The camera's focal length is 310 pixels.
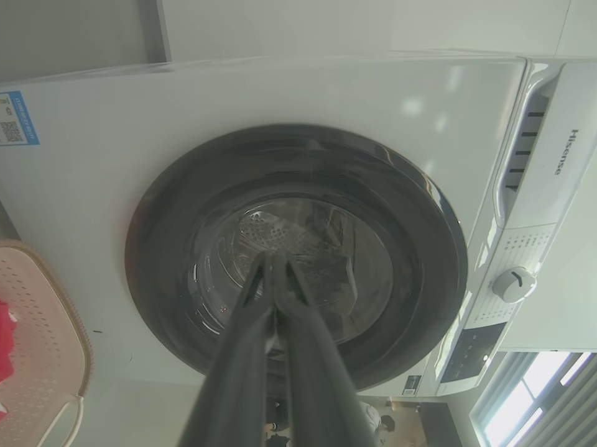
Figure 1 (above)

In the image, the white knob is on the right.
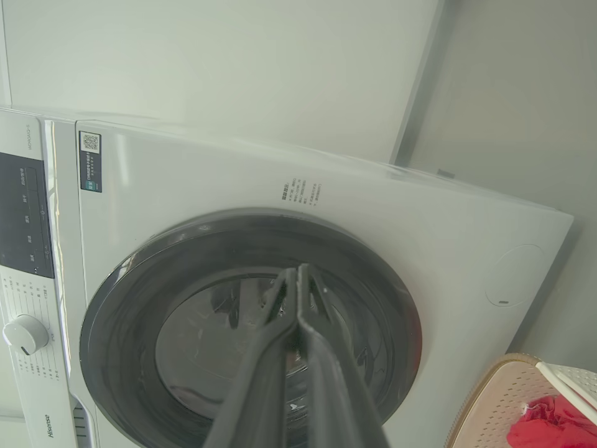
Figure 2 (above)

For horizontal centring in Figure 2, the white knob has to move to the right.
